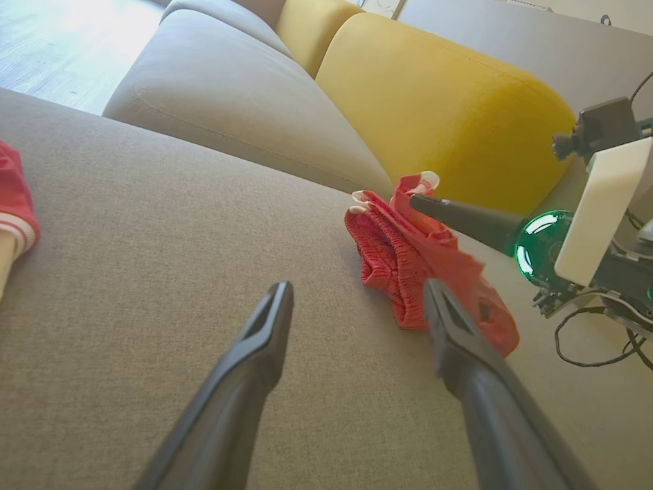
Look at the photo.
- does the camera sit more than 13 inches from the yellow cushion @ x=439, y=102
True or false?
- true
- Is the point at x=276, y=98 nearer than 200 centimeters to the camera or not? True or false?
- true
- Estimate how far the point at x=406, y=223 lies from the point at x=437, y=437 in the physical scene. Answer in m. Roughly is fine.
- 0.16 meters
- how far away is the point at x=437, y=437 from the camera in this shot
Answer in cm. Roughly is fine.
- 22 centimeters
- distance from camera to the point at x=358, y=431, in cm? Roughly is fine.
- 20 centimeters
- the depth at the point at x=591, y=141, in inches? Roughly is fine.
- 8 inches
